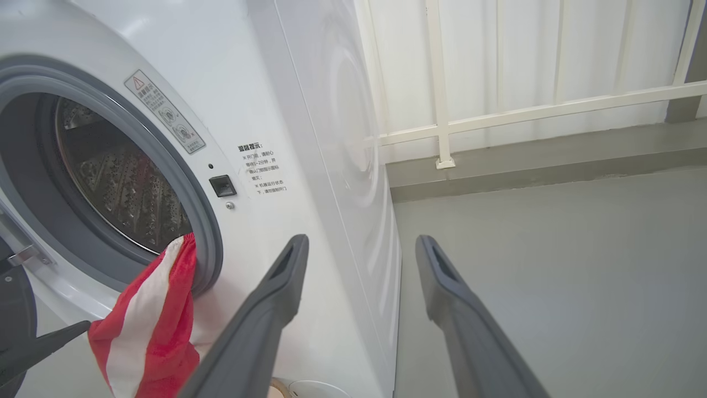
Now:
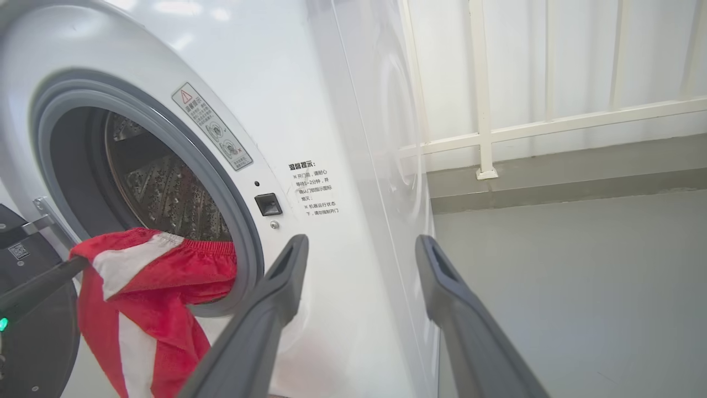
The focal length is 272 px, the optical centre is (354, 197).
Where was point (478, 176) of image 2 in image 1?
[437, 165]
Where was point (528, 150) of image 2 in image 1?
[482, 141]
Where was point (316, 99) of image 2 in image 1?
[260, 86]
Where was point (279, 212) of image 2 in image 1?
[233, 193]
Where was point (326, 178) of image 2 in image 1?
[273, 158]
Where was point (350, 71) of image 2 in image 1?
[294, 61]
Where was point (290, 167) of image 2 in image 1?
[240, 148]
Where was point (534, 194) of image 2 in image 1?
[487, 182]
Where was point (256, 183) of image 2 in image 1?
[210, 166]
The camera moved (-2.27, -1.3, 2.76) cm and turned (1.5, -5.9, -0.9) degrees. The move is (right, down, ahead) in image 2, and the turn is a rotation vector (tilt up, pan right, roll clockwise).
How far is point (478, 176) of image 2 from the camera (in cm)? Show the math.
Match in image 1: (437, 165)
Lens distortion: small
Without the rotation = (437, 165) rotated by (-1.5, 5.9, 0.9) degrees = (469, 173)
Shift in x = 469 - 478 = -9 px, too small to triangulate
Depth by eye ≈ 101.0 cm
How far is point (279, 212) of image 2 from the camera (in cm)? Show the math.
Match in image 1: (233, 193)
Lens distortion: small
Without the rotation = (233, 193) rotated by (-1.5, 5.9, 0.9) degrees = (265, 199)
Shift in x = 265 - 279 = -14 px
Pixels from centre = 265 - 354 = -89 px
Depth = (focal length · move right - pixels from centre · move ahead) / shift = (272 · (-2.27) - (-89) · 2.76) / (-14) = (-617.44 - (-245.64)) / (-14) = -371.8 / (-14) = 26.6 cm
